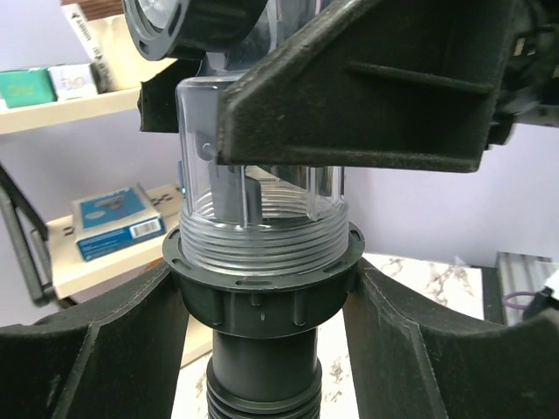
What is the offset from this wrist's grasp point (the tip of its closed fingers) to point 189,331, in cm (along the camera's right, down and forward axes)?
(-15.6, 18.9, 45.3)

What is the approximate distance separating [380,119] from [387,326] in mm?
52

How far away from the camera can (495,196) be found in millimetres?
672

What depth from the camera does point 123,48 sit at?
430 millimetres

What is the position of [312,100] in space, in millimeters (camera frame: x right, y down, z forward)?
(7, -25, 76)

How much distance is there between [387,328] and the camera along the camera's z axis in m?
0.082

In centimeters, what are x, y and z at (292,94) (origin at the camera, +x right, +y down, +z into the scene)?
(0.2, -2.5, 7.3)

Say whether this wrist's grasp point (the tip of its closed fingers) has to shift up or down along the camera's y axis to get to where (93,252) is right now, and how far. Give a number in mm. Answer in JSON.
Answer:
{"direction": "down", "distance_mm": 34}

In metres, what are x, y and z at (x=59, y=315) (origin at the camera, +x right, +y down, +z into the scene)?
(-0.052, 0.024, 0.079)

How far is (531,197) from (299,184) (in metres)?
0.726

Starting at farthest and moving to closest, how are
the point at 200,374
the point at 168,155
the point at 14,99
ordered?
the point at 168,155 > the point at 200,374 > the point at 14,99

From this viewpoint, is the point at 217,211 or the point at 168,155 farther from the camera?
the point at 168,155

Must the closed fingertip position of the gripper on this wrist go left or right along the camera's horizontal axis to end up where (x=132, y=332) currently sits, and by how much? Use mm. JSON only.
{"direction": "left", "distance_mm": 31}

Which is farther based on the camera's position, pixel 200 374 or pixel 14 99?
pixel 200 374

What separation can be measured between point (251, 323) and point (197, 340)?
537 mm

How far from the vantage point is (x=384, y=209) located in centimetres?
78.9

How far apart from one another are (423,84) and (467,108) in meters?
0.016

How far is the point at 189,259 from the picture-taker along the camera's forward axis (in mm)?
107

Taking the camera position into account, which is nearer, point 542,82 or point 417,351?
point 417,351

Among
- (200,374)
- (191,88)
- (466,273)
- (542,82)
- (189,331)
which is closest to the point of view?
(191,88)

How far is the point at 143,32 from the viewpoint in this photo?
3.60 inches

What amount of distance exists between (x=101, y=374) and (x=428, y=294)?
26.34 inches

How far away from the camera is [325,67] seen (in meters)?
0.076

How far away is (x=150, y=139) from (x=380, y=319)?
31.42 inches

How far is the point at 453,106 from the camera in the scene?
3.85 inches

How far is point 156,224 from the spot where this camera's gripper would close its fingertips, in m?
0.382

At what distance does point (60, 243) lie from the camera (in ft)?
1.714
